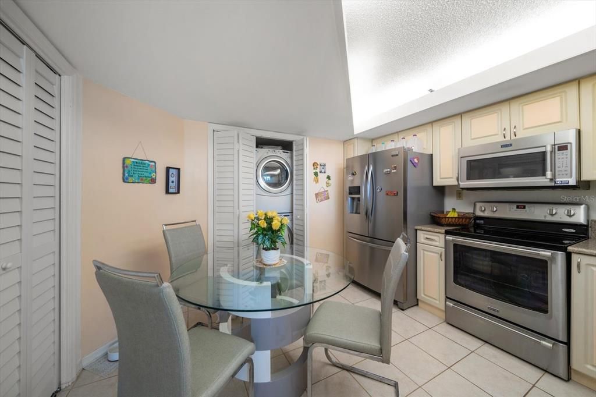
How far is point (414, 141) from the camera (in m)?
2.53
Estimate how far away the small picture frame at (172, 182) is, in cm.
220.9
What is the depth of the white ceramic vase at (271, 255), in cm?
158.0
